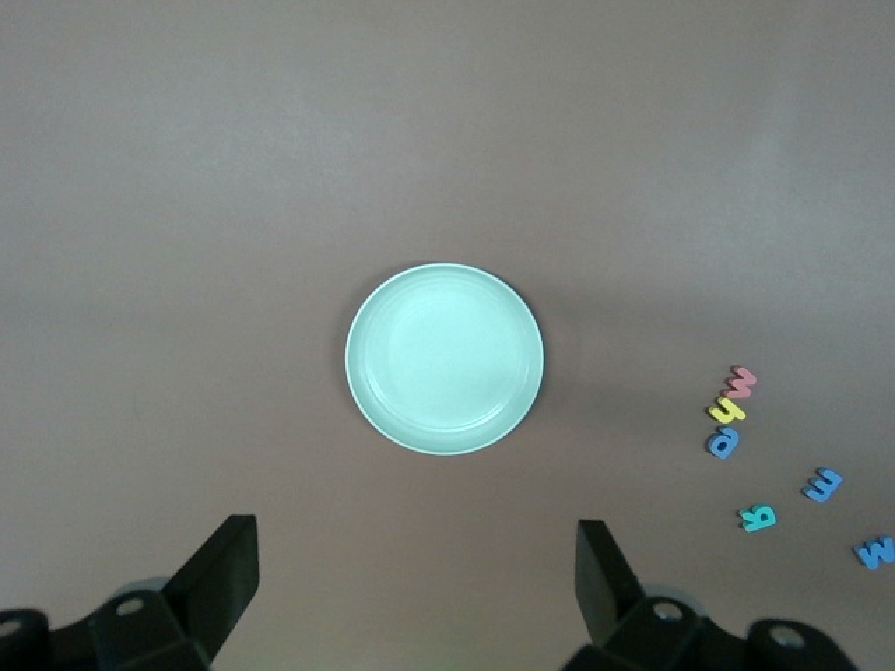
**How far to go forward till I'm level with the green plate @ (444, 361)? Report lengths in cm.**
Estimated 41 cm.

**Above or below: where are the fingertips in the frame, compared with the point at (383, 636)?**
The fingertips appear above the point at (383, 636) in the frame.

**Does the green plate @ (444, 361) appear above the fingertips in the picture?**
Yes.

